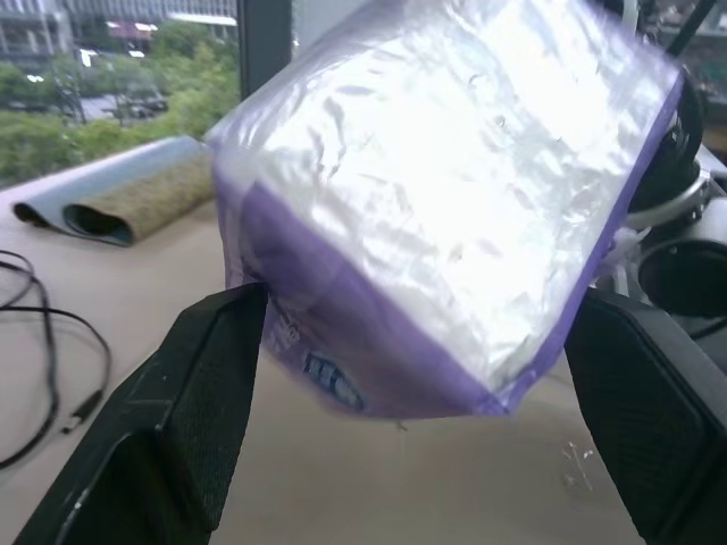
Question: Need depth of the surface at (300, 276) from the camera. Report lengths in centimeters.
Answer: 7.8 cm

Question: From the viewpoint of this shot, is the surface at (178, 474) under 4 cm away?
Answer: no

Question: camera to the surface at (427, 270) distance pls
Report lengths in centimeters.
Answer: 7.1 cm

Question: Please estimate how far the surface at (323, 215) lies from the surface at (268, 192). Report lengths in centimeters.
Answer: 1.0 cm

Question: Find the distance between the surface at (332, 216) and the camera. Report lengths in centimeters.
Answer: 7.2 cm

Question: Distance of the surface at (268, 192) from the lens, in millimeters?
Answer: 73 mm

